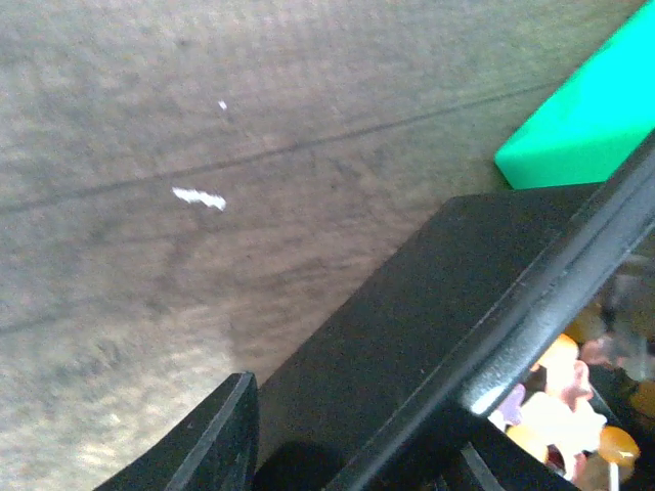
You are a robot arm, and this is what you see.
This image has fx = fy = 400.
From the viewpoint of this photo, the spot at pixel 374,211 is 14 cm away.
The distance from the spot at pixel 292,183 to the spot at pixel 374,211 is 3 cm.
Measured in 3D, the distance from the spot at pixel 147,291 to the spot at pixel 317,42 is 9 cm.
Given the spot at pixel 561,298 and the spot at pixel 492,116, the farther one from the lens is the spot at pixel 492,116.
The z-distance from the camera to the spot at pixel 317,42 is 13 cm.
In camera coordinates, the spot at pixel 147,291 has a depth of 12 cm.
